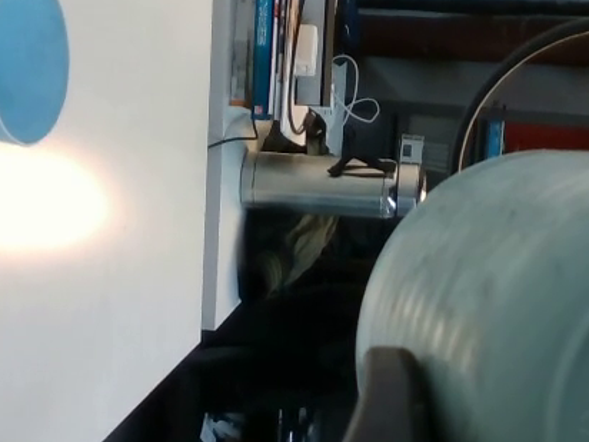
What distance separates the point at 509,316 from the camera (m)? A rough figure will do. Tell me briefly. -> About 0.10 meters from the camera.
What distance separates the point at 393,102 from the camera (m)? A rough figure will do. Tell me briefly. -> About 2.23 meters from the camera.
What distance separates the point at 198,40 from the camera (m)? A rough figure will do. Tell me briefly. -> About 0.88 meters from the camera.
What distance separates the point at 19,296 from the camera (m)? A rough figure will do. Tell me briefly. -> About 0.57 meters from the camera.
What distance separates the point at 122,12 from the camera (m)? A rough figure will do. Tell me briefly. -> About 0.70 meters from the camera.
